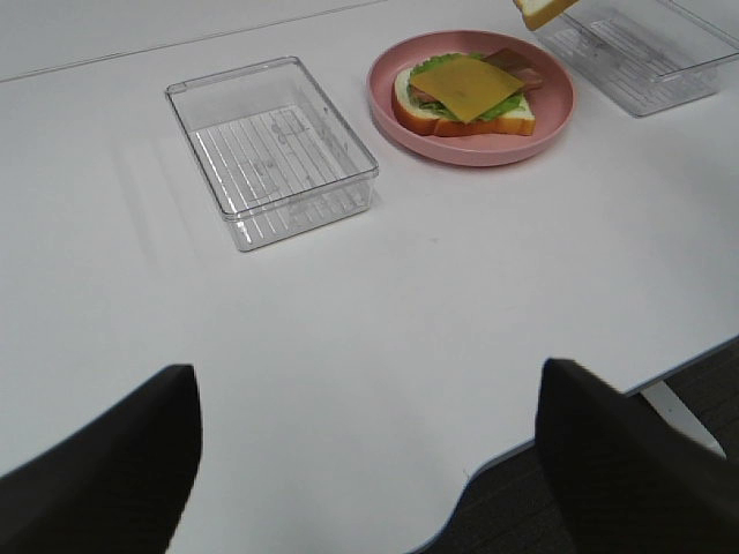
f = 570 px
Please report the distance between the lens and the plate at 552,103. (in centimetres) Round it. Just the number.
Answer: 59
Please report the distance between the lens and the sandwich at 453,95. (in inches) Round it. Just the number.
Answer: 22
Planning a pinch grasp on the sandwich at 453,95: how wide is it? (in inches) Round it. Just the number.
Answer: 5
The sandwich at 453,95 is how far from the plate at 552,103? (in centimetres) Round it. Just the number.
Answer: 11
